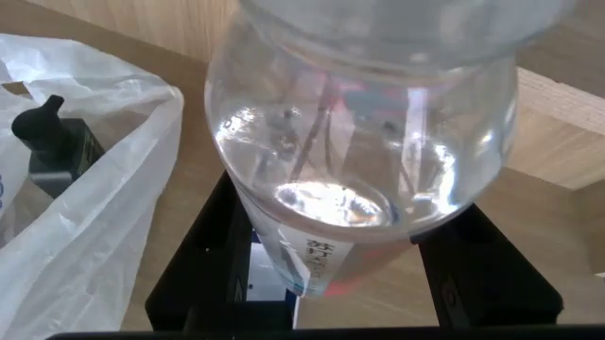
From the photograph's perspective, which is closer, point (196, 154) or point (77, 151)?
point (77, 151)

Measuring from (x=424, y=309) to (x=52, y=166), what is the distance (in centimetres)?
43.9

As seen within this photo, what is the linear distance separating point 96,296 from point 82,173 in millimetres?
122

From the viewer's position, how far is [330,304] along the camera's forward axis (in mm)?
364

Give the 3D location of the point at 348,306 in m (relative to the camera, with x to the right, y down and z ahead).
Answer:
(0.054, 0.165, 0.372)

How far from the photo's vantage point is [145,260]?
327 millimetres

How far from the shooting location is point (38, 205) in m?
0.324

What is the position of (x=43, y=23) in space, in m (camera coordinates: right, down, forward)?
(-0.355, -0.201, 0.416)

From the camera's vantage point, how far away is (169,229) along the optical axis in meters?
0.347

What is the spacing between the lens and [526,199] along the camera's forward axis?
48.7 cm

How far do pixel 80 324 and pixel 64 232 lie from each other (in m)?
0.099

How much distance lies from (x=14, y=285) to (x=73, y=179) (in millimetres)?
95

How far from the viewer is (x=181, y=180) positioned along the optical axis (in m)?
0.376

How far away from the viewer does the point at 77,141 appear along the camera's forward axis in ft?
0.931

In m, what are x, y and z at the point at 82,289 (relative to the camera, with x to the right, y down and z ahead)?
(-0.212, 0.115, 0.292)

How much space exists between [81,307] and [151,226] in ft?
0.315

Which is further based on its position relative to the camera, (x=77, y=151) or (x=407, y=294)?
(x=407, y=294)

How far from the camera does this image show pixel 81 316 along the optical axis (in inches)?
11.41

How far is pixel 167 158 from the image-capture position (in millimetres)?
358

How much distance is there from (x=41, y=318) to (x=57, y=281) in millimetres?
31

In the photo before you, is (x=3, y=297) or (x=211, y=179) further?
(x=211, y=179)
